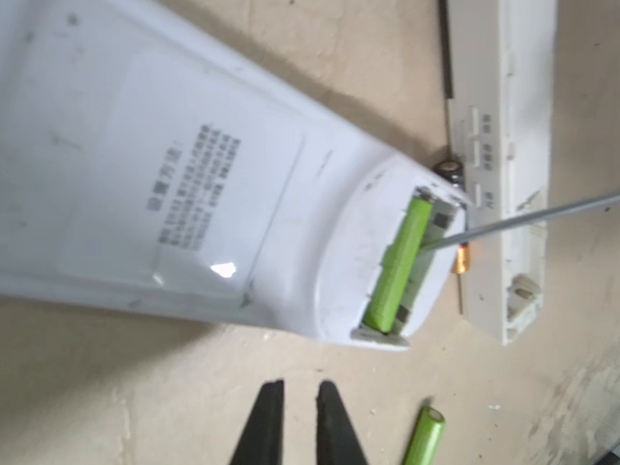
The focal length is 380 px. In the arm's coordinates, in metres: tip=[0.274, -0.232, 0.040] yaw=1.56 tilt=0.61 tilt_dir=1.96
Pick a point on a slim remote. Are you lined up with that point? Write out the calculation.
Slim remote: at (502, 91)
Where the gripper would land, going straight down: (247, 346)
Offset right in the image ~ 0.075 m
Offset up in the image ~ 0.070 m
Image right, in the arm's axes = (cos(yaw), sin(yaw)) = (cos(1.56), sin(1.56)) = (0.011, 1.000)
Image up, in the arm's axes = (-sin(yaw), cos(yaw)) = (-1.000, 0.011)
Move = offset right * image right + offset up * image up = 0.075 * (0.011, 1.000) + 0.070 * (-1.000, 0.011) = (-0.069, 0.076) m
New position = tip + move = (0.274, -0.232) + (-0.069, 0.076) = (0.205, -0.156) m
Length of the move = sqrt((-0.069)**2 + 0.076**2) = 0.103 m
Lined up (within 0.02 m)? 0.103 >= 0.02, so no
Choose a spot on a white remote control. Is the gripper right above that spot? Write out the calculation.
White remote control: at (57, 121)
Where the gripper would land, going straight down: (247, 346)
Offset right in the image ~ -0.041 m
Offset up in the image ~ 0.066 m
Image right, in the arm's axes = (cos(yaw), sin(yaw)) = (cos(1.56), sin(1.56)) = (0.011, 1.000)
Image up, in the arm's axes = (-sin(yaw), cos(yaw)) = (-1.000, 0.011)
Move = offset right * image right + offset up * image up = -0.041 * (0.011, 1.000) + 0.066 * (-1.000, 0.011) = (-0.066, -0.040) m
New position = tip + move = (0.274, -0.232) + (-0.066, -0.040) = (0.208, -0.272) m
Length of the move = sqrt((-0.066)**2 + (-0.040)**2) = 0.077 m
Lined up (within 0.02 m)? 0.077 >= 0.02, so no
